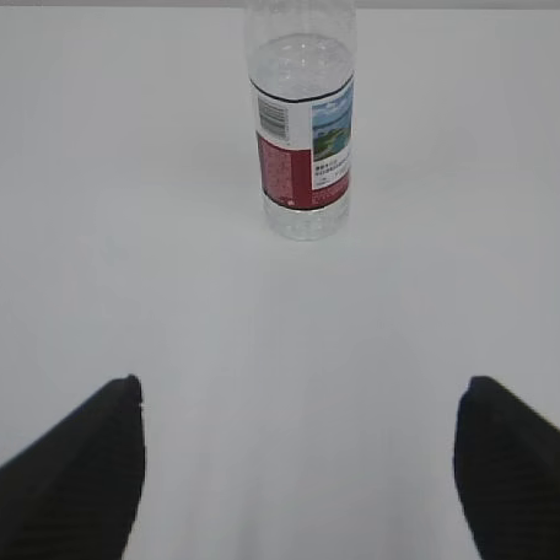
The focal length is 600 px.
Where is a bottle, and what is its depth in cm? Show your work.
Pixel: (301, 122)
Edge pixels: (256, 119), (353, 119)
Span in the image = 353 - 256 = 97 px
True span ~ 5.8 cm
Depth = focal length * true span / span in the image = 600 * 5.8 / 97 = 35.9 cm
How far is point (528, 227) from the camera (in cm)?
43.4
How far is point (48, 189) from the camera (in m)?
0.465
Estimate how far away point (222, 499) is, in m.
0.322
